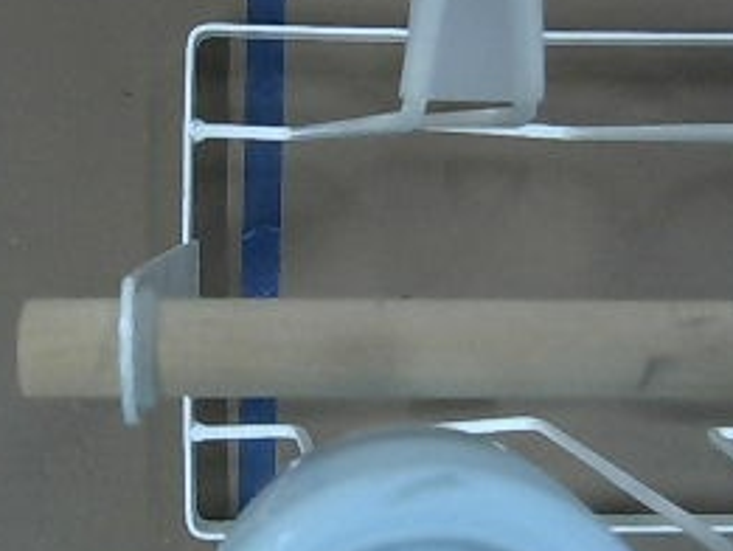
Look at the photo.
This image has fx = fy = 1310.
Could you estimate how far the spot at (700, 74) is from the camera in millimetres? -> 350mm
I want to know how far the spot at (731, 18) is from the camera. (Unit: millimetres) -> 350mm
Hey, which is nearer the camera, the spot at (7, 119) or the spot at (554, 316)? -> the spot at (554, 316)
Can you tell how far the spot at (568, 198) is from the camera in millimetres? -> 349mm
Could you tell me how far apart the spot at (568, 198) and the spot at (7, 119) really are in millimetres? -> 150mm
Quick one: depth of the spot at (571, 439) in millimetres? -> 322mm
